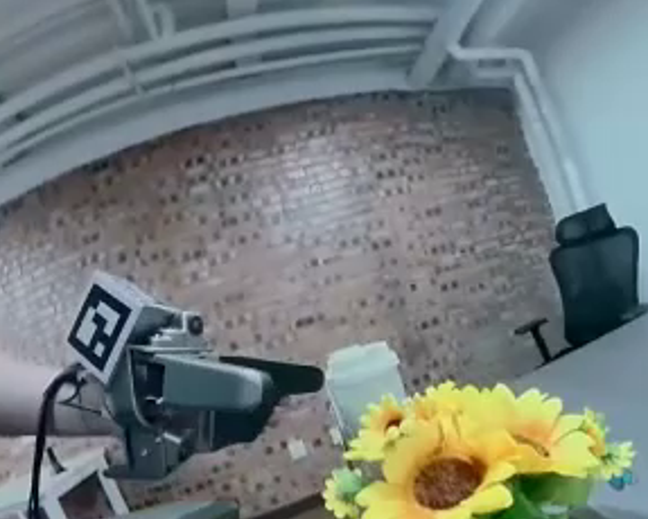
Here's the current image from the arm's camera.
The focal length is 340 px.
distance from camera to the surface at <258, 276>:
6.1 feet
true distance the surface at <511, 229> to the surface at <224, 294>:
6.0 feet
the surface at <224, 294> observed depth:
6.0 feet
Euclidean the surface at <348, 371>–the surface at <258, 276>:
5.1 feet
